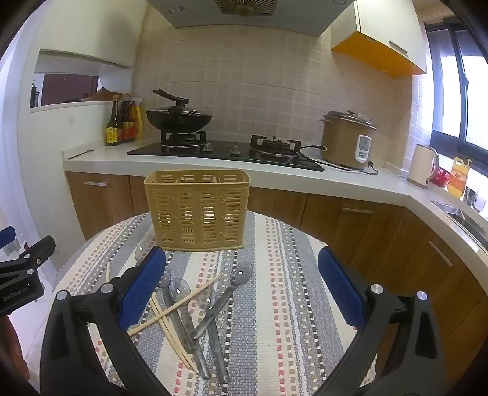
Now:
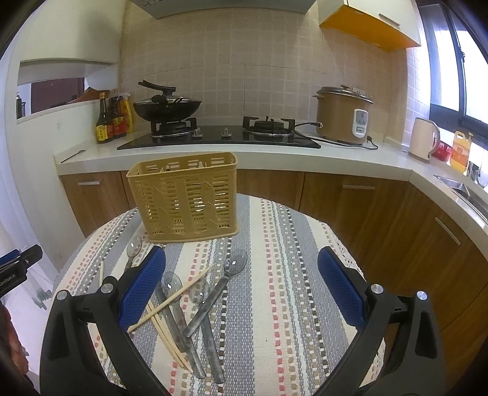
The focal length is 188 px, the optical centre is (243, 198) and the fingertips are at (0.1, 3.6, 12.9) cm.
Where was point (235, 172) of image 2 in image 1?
[248, 190]
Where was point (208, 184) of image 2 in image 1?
[222, 199]
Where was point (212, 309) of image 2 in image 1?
[219, 315]
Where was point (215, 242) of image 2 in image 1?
[222, 254]
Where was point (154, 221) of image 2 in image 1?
[165, 228]
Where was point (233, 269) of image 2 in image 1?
[240, 279]
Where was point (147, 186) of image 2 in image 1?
[163, 195]
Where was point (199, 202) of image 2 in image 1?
[210, 215]
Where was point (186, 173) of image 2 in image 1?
[202, 187]
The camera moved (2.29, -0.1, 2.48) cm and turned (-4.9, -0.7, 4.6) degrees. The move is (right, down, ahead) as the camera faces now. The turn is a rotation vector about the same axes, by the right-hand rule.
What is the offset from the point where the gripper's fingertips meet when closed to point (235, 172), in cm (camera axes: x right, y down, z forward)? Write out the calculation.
Match in image 1: (248, 190)
Lens distortion: small
With the camera's turn undone = (248, 190) rotated by (4.9, 0.7, -4.6) degrees = (249, 173)
Parallax in x = 249 - 235 = 14 px
Pixels from centre = 249 - 243 = 6 px
Depth = (focal length * move right - pixels from centre * move ahead) / parallax = (188 * 2.29 - 6 * 2.48) / 14 = (430.52 - 14.88) / 14 = 415.64 / 14 = 29.7 cm
Right of the camera ~ -1.1 cm
Down from the camera ~ -4.1 cm
From the fingertips = (right, down, depth) - fingertips = (-1.1, -4.1, 29.7) - (0.1, 3.6, 12.9) = (-1.2, -7.7, 16.8) cm
Is that point where the fingertips would close? no
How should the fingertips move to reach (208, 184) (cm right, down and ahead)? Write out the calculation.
Match in image 1: (222, 199)
Lens distortion: small
With the camera's turn undone = (222, 199) rotated by (4.9, 0.7, -4.6) degrees = (224, 185)
Parallax in x = 224 - 208 = 16 px
Pixels from centre = 224 - 243 = -19 px
Depth = (focal length * move right - pixels from centre * move ahead) / parallax = (188 * 2.29 - (-19) * 2.48) / 16 = (430.52 - (-47.12)) / 16 = 477.64 / 16 = 29.9 cm
Right of the camera = (x - centre x) * depth / focal length = (208 - 243) * 29.9 / 188 = -5.6 cm
Down from the camera = (y - centre y) * depth / focal length = (184 - 198) * 29.9 / 188 = -2.2 cm
From the fingertips = (right, down, depth) - fingertips = (-5.6, -2.2, 29.9) - (0.1, 3.6, 12.9) = (-5.7, -5.8, 17.0) cm
Is that point where the fingertips would close? no
